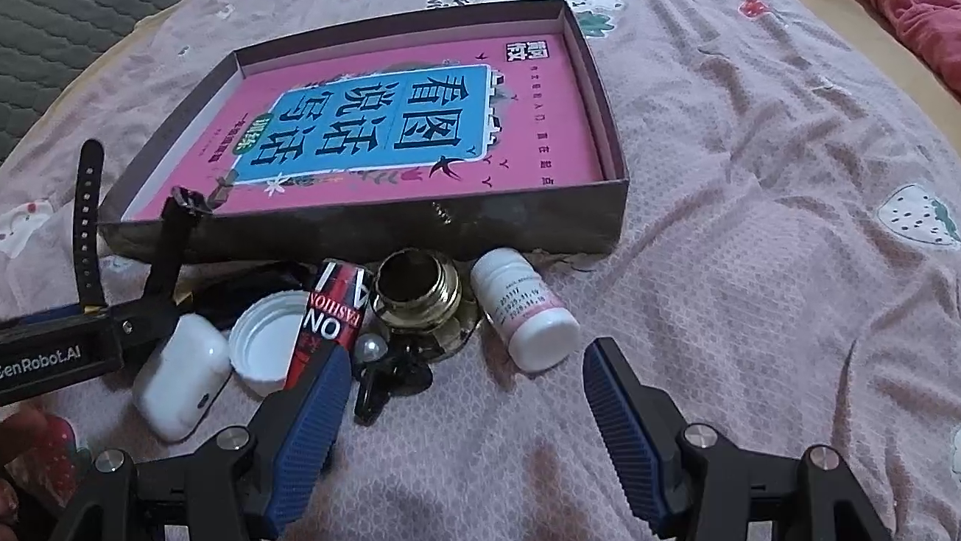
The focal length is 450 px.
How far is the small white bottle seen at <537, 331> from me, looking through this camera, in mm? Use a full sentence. Measured from the camera, the small white bottle seen at <537, 331> is 152 mm away.
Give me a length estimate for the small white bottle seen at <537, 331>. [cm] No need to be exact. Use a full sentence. Measured end to end, the small white bottle seen at <537, 331> is approximately 5 cm.
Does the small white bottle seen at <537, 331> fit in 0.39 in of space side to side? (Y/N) N
